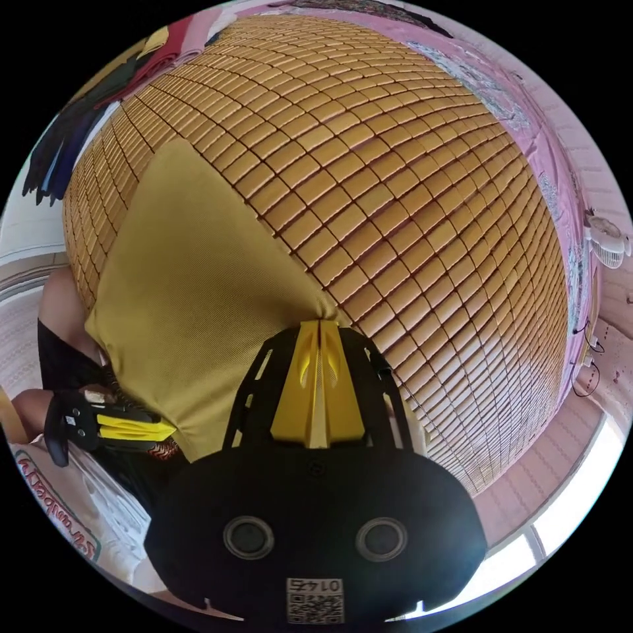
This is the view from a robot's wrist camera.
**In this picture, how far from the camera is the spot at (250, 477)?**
Around 40 millimetres

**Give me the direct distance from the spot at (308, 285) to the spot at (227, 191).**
Around 117 millimetres

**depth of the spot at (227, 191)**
Around 133 millimetres

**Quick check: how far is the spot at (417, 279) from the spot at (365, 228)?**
Around 70 millimetres

